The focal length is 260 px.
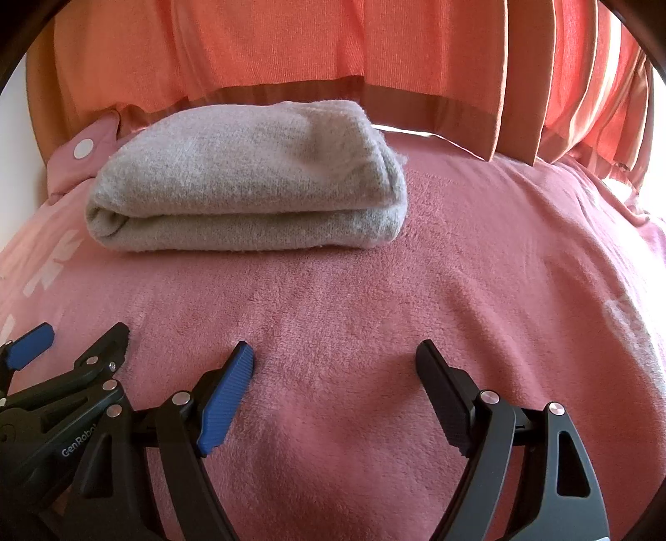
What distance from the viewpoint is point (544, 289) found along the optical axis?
138 mm

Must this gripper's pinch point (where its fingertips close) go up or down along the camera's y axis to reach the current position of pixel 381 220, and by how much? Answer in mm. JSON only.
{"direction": "up", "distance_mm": 66}

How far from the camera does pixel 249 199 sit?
127mm

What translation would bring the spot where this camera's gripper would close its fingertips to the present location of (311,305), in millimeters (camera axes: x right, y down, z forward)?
(-14, -19, 7)

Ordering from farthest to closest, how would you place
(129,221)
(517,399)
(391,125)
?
(391,125) → (129,221) → (517,399)

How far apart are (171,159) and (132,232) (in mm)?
62

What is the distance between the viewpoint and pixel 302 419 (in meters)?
0.097

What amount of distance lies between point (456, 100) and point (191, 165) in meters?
0.357

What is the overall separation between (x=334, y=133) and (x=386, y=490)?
0.580 feet

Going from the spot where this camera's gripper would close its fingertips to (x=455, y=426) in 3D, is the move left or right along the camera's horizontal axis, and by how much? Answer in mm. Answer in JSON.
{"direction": "right", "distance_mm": 38}

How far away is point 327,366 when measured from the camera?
0.114 metres

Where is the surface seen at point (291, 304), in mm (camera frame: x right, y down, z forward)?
(-24, 17, 137)

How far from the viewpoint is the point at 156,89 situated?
0.959 feet

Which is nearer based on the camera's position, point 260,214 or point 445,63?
point 260,214

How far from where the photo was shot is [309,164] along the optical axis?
13.0 centimetres

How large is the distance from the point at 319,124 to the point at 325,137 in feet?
0.050

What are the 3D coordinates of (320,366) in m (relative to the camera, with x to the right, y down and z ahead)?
(-0.007, 0.043, 0.114)

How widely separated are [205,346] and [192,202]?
3.13 inches

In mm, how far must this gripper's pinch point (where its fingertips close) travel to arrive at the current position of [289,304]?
33

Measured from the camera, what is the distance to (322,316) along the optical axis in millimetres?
132

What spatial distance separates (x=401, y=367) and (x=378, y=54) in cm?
41.5

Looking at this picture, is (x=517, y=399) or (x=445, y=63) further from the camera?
(x=445, y=63)

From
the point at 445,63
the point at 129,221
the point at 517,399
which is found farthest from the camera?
the point at 445,63

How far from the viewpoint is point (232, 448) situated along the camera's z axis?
8.6cm

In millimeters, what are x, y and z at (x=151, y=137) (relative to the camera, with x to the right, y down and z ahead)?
(-133, -98, 132)

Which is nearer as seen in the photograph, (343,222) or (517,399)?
(517,399)

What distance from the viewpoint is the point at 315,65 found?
0.321 meters
